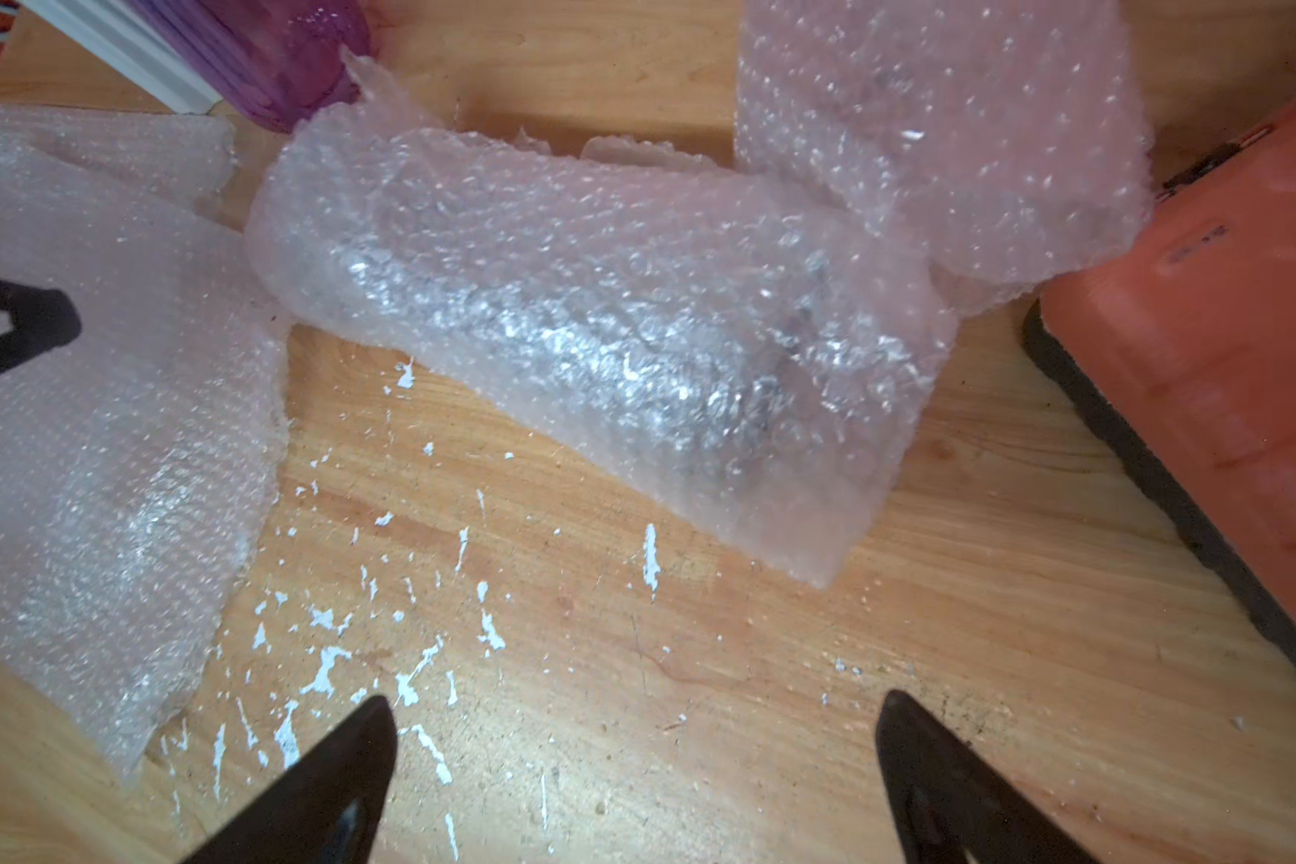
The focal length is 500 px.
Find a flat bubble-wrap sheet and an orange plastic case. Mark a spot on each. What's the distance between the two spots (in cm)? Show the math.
Flat bubble-wrap sheet: at (95, 434), depth ≈ 35.4 cm
Orange plastic case: at (1215, 385), depth ≈ 15.3 cm
Gap across the image ≈ 56.2 cm
Depth gap = 35.4 - 15.3 = 20.1 cm
Total distance = √(gap across the image² + depth gap²) = √(56.2² + 20.1²) = 59.7 cm
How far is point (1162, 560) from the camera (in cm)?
19.0
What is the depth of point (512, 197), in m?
0.180
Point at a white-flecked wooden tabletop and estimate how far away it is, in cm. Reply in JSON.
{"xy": [713, 658], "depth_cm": 22.5}
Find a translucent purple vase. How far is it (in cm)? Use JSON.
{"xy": [280, 56], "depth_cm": 32.1}
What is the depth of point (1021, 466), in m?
0.208
